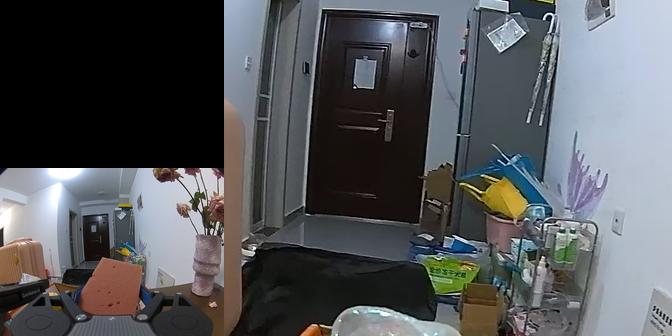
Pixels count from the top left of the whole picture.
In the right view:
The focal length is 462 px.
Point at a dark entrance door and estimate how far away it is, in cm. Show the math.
Position in the image: (370, 114)
Endpoints: (361, 218), (379, 13)
Apparent span = √((379 - 361)² + (218 - 13)²) = 206 px
True span ≈ 207.1 cm
Depth = focal length × true span / apparent span = 462 × 207.1 / 206 = 464.5 cm
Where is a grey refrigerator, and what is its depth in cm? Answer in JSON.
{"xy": [502, 114], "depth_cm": 271.2}
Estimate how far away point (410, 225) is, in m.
4.621
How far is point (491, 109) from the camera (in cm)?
271.1
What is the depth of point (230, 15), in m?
2.387
